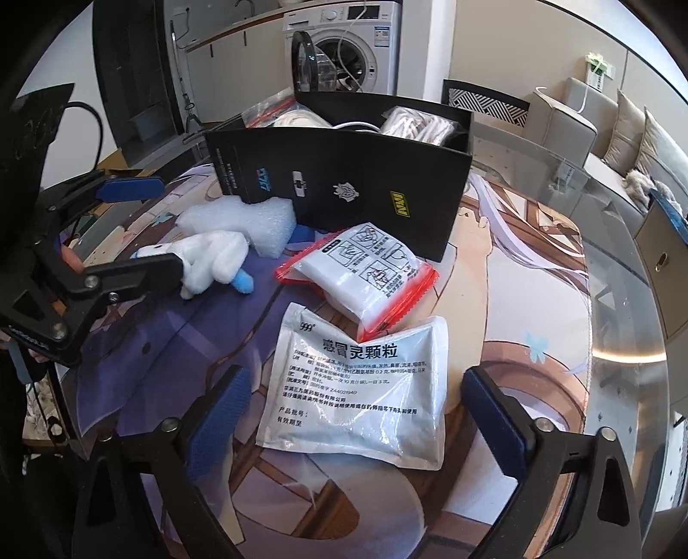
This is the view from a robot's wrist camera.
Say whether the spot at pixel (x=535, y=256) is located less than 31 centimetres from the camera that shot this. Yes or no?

Yes

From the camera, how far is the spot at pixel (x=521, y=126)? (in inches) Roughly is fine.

43 inches

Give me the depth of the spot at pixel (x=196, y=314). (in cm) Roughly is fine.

14 centimetres

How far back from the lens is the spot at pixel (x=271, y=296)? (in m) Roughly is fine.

0.14 metres

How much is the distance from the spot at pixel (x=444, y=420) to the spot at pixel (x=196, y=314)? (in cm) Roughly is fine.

15 centimetres

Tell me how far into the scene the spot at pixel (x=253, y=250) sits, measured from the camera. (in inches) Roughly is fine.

7 inches

